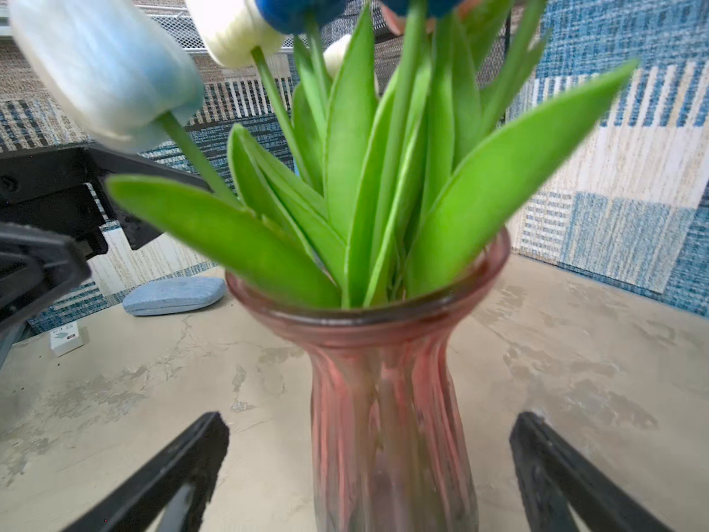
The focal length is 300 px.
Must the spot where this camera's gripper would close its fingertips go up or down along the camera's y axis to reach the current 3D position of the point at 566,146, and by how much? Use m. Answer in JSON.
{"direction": "up", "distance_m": 0.070}

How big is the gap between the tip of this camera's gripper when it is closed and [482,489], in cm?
19.4

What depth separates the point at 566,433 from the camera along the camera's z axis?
249 millimetres

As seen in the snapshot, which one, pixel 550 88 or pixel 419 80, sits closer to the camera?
pixel 419 80

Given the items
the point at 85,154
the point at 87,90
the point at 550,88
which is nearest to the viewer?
the point at 87,90

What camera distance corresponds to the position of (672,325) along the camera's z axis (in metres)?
0.327

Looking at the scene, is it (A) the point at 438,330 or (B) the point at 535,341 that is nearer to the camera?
(A) the point at 438,330

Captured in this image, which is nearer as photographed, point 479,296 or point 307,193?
point 479,296

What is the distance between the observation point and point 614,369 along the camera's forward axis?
29.2cm

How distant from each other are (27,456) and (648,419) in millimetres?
586

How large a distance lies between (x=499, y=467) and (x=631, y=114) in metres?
0.419

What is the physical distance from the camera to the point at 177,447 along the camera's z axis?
0.080 m

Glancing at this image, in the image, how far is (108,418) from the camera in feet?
1.116

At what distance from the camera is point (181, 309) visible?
484 mm

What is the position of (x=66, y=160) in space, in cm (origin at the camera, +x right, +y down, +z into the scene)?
(-16.9, -5.8, 18.4)

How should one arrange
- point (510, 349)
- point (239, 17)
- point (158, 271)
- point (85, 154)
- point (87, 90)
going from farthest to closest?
1. point (158, 271)
2. point (510, 349)
3. point (85, 154)
4. point (239, 17)
5. point (87, 90)

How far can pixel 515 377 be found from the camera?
303 millimetres

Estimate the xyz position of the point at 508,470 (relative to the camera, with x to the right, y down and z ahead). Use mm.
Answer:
(123, 152, 234)

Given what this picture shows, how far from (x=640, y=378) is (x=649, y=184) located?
238 mm

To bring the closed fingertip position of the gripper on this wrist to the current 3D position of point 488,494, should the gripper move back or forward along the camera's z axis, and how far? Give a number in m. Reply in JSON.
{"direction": "forward", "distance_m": 0.127}

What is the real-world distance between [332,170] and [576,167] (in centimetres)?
47.3

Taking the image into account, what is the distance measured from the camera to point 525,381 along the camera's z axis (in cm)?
29.7

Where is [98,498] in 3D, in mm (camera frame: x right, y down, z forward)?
(-219, 186, 269)

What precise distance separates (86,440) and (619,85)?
460 mm

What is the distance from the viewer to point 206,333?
0.442 m

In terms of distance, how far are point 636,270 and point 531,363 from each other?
24.0 cm

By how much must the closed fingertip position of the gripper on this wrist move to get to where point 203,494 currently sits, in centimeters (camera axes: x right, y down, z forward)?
(-4.8, 1.1, -0.8)
